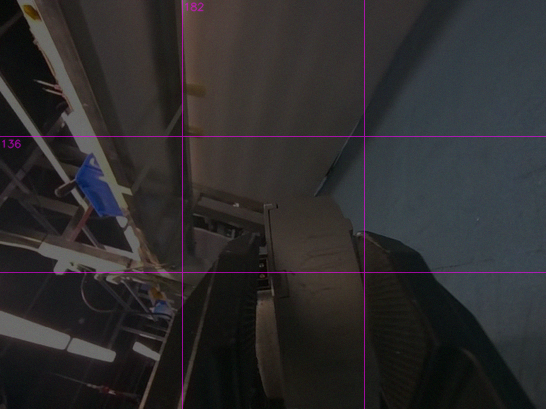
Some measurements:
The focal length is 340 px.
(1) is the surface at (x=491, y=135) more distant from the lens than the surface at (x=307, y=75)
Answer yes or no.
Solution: No
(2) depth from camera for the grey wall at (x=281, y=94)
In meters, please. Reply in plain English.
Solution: 0.818 metres or so.
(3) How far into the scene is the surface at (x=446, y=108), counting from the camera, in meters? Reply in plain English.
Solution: 0.377 metres.
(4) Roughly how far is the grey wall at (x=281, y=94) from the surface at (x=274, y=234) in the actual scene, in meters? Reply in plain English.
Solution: My estimate is 0.771 metres.
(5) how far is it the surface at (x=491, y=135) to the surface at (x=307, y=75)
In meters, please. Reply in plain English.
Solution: Close to 0.555 metres.
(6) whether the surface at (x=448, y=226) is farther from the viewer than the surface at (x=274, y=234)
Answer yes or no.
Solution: Yes
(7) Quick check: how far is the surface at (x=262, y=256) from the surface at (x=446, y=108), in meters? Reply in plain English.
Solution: Just about 0.368 metres.
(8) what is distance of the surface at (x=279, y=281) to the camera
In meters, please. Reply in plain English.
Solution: About 0.090 metres from the camera.
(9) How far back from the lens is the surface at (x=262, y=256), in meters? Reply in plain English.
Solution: I'd say 0.095 metres.
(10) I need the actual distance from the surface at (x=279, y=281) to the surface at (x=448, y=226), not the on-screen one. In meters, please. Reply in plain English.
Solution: I'd say 0.264 metres.
